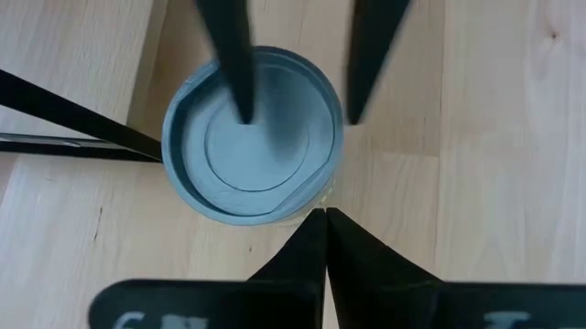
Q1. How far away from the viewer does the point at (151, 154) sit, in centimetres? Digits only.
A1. 17.3

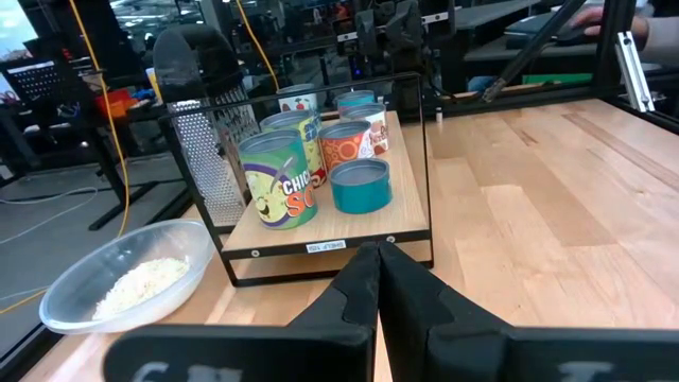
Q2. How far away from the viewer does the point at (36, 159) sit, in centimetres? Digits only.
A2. 372.9

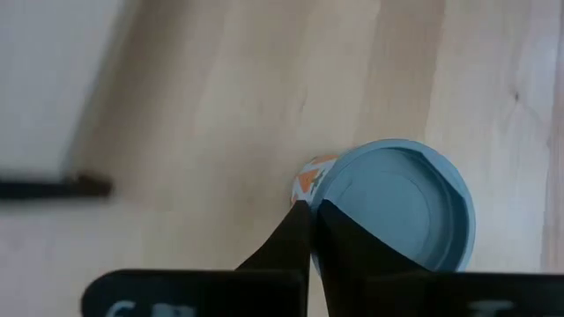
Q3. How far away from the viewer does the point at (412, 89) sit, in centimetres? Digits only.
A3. 19.0

